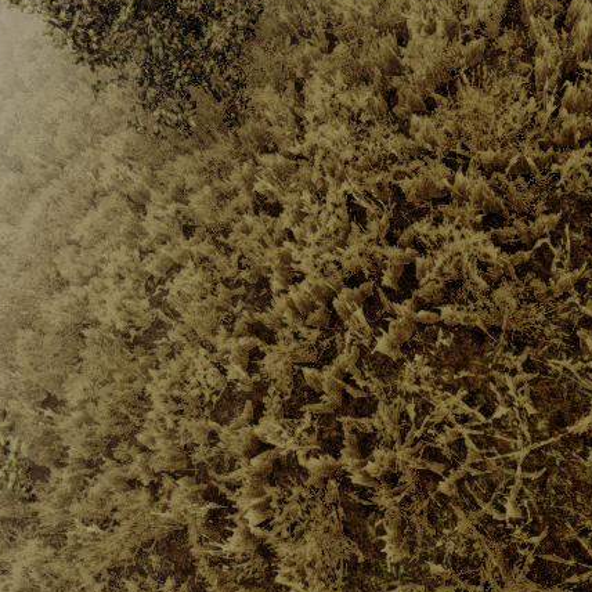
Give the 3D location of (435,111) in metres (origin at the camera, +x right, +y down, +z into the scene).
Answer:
(1.28, -1.75, 4.24)

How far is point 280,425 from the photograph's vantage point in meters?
3.62

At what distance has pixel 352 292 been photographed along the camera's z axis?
368 cm

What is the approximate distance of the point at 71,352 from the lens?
16.2 feet

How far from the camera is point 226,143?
4647 mm

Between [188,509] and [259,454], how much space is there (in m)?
0.71

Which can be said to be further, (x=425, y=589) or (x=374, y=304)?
(x=374, y=304)

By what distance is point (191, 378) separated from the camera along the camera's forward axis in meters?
3.80

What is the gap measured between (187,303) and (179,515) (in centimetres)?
182

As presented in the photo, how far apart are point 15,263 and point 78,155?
1.93 meters

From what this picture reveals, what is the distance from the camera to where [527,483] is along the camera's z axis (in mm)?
2984

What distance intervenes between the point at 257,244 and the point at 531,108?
232 cm

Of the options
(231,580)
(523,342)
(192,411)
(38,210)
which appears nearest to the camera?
(523,342)

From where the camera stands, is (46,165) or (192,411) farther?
(46,165)

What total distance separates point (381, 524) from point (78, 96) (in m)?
8.14

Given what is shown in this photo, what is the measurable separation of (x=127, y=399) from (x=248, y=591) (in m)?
1.87

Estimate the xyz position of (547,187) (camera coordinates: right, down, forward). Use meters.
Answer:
(1.87, -0.84, 3.56)

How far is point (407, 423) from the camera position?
3272 millimetres

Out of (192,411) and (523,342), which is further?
(192,411)

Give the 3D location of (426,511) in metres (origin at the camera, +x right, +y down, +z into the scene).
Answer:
(0.82, 1.38, 3.09)

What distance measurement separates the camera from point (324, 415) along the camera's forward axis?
12.0 feet

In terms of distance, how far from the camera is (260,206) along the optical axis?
4.76m

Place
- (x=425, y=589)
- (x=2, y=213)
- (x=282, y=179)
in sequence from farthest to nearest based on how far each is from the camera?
(x=2, y=213), (x=282, y=179), (x=425, y=589)
